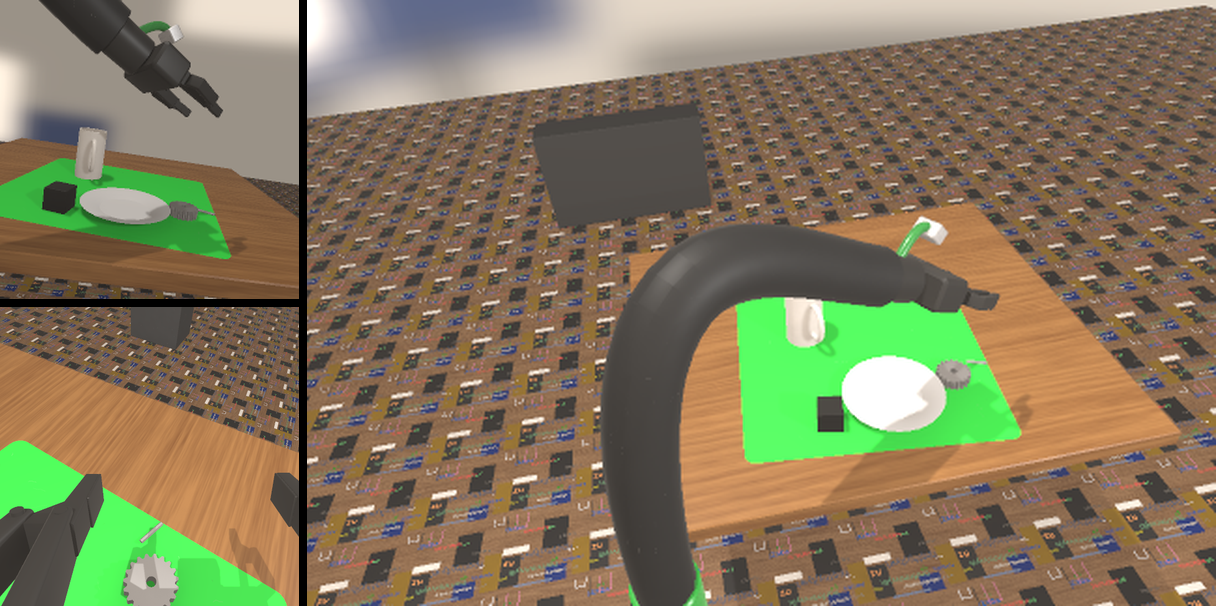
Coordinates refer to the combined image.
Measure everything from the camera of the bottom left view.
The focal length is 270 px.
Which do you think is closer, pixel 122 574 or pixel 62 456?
pixel 122 574

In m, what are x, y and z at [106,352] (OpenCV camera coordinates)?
(-0.348, -0.854, 2.206)

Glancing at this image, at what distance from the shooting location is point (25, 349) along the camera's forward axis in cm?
215.6

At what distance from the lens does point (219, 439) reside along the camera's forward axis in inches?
16.44

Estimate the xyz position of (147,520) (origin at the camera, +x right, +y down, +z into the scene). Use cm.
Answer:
(-0.2, 7.8, 32.4)

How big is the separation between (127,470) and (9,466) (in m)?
0.155

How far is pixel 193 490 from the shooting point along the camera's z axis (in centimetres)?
35.4

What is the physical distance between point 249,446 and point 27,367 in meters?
0.422

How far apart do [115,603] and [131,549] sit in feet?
0.182

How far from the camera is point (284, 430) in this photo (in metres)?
1.759

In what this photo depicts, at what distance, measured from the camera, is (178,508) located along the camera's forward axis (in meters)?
0.337

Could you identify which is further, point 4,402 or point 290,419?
point 290,419

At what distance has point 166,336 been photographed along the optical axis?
225.9cm

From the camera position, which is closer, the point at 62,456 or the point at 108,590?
the point at 108,590

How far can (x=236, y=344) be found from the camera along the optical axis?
2.455 m

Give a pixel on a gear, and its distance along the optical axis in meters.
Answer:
(154, 574), 0.269 meters

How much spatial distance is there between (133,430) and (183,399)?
1.544 meters

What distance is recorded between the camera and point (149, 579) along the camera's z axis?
0.906ft
